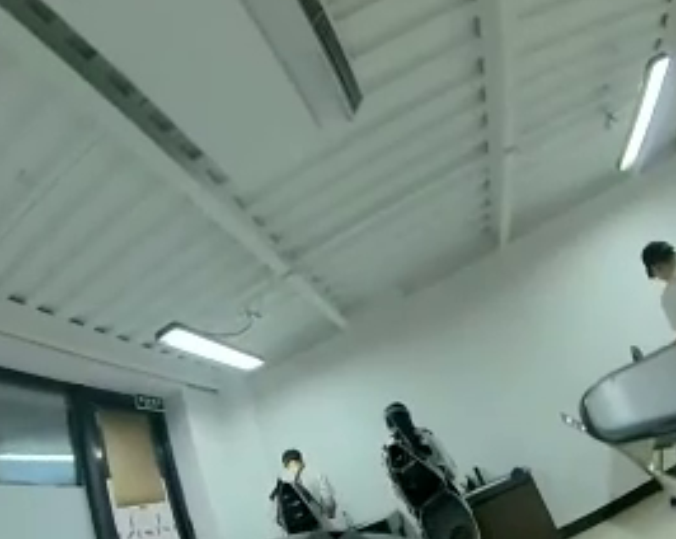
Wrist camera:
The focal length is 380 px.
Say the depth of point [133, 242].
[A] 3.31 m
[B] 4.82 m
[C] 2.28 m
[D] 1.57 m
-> [C] 2.28 m
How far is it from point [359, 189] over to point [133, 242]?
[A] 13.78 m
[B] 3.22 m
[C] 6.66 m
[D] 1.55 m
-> [D] 1.55 m
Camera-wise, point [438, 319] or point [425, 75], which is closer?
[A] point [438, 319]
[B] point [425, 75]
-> [B] point [425, 75]
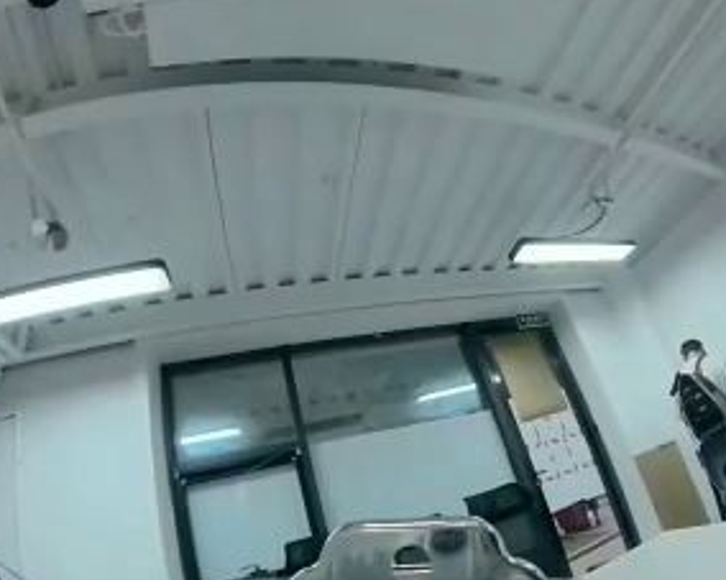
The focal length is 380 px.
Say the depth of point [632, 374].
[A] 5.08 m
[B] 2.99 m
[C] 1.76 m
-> [B] 2.99 m
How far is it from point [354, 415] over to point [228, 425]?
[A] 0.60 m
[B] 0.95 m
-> [B] 0.95 m
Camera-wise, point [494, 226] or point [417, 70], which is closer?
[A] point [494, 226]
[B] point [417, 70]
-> [B] point [417, 70]
